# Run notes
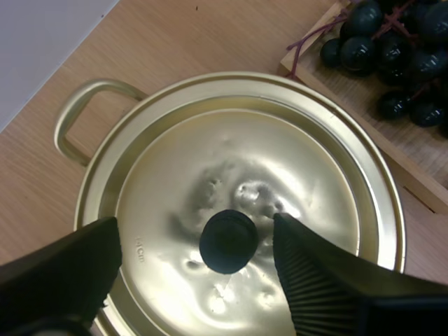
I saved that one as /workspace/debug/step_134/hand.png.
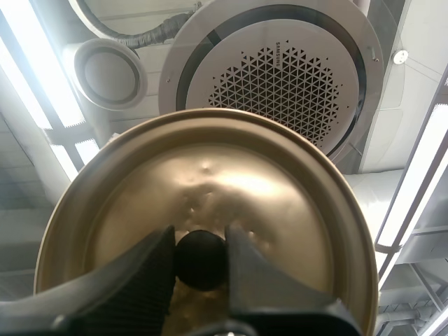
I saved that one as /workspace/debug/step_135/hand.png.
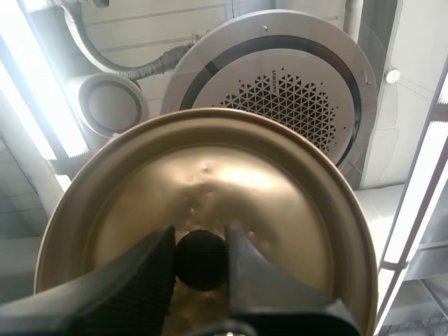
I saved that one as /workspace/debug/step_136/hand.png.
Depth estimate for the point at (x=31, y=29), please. about 986mm
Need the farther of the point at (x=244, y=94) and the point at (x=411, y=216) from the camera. the point at (x=411, y=216)
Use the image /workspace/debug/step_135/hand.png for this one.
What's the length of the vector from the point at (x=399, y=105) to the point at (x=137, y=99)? about 1292mm
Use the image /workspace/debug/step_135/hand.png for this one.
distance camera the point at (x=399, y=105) about 1389mm
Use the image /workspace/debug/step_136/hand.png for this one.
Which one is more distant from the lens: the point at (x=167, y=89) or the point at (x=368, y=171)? the point at (x=368, y=171)
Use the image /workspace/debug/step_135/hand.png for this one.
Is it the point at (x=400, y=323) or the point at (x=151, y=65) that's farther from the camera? the point at (x=400, y=323)
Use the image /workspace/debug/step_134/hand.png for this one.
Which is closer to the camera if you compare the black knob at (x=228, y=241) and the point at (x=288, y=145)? the black knob at (x=228, y=241)
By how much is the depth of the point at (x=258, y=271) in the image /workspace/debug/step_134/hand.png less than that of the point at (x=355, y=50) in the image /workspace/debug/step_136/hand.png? 877mm
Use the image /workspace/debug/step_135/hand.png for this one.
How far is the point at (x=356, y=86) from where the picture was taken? about 1096mm
